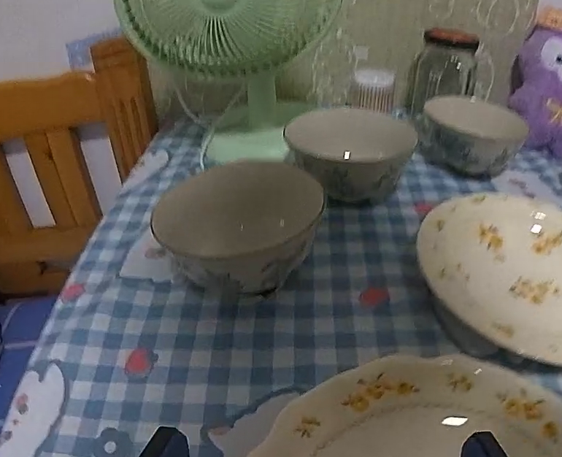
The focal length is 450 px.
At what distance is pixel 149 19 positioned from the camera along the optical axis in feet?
1.263

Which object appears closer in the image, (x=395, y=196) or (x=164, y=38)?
(x=164, y=38)

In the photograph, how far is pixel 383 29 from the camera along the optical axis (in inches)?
22.59

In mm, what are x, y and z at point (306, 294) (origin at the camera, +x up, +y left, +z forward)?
(-51, -20, 343)

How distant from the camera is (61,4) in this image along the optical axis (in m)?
0.549

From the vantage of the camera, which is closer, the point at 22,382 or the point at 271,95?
the point at 22,382

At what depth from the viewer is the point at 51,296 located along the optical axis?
0.838m

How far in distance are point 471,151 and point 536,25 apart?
283 mm

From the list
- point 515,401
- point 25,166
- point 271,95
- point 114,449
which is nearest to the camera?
point 515,401

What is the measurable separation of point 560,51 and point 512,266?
35.8 centimetres

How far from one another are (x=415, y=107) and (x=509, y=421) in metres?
0.446

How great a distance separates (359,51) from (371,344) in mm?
451

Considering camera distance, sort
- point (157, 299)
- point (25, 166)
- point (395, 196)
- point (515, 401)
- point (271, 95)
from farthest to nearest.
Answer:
1. point (25, 166)
2. point (271, 95)
3. point (395, 196)
4. point (157, 299)
5. point (515, 401)

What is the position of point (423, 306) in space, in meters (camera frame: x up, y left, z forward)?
(-0.057, -0.107, 0.322)

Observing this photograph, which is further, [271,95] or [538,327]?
[271,95]

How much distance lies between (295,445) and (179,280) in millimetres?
187

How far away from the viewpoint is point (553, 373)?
26.3 cm

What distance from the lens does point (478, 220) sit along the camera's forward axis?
37.3cm

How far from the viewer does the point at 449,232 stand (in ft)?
1.138

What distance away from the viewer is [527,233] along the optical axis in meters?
0.372

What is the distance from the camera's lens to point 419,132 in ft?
1.889

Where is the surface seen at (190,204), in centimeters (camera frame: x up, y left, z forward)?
(2.0, 7.0, 34.5)

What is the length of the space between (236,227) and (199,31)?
0.619 ft
